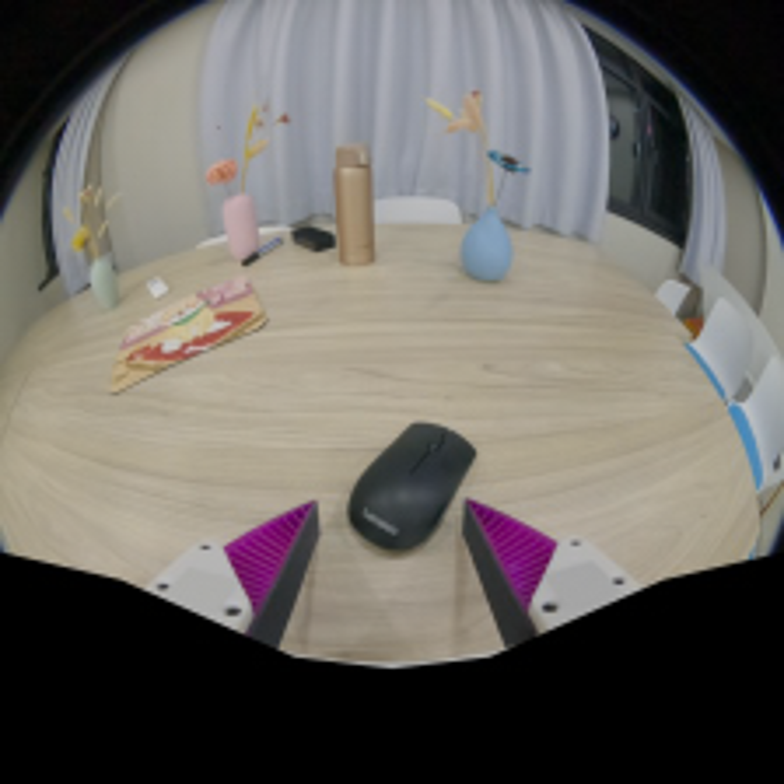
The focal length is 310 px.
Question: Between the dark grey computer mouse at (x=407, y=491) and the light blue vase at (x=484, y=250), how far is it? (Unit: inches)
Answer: 15.1 inches.

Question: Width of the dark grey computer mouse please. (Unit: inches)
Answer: 2.2 inches.

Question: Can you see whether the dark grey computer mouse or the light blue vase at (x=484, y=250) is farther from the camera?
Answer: The light blue vase.

